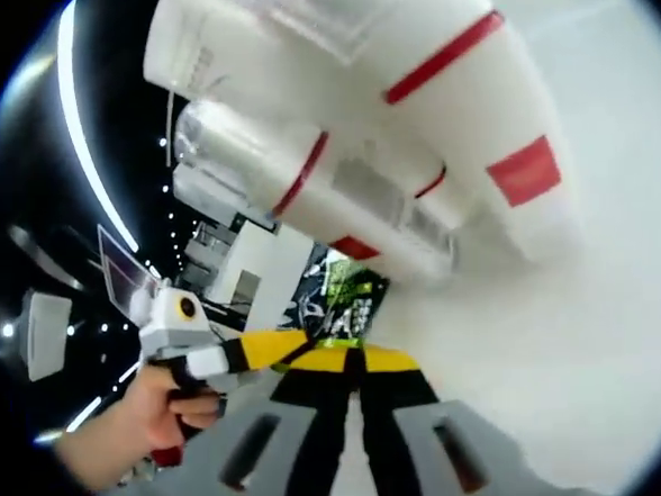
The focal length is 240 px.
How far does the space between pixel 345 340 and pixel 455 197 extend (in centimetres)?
10.4

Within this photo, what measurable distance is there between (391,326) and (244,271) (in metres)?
1.814

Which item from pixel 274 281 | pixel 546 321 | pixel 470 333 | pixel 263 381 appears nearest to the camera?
pixel 546 321

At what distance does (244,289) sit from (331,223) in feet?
6.186

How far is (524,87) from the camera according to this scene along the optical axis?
0.030m

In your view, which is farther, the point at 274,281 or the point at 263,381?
the point at 274,281

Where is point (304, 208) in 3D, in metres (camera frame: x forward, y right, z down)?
(0.069, -0.008, -0.012)

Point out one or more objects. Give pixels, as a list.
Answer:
- table (583, 360)

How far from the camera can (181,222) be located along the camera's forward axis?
466.5 centimetres

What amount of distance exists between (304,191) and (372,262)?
0.123ft

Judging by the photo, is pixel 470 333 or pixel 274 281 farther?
pixel 274 281

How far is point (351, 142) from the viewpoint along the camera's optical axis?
0.237ft

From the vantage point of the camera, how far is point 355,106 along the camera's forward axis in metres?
0.066

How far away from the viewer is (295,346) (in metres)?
0.156

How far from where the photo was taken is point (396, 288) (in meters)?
0.126

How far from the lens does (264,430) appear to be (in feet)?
0.165

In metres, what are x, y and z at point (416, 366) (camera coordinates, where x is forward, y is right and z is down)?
(0.083, 0.034, 0.049)

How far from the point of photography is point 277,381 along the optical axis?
0.197 meters
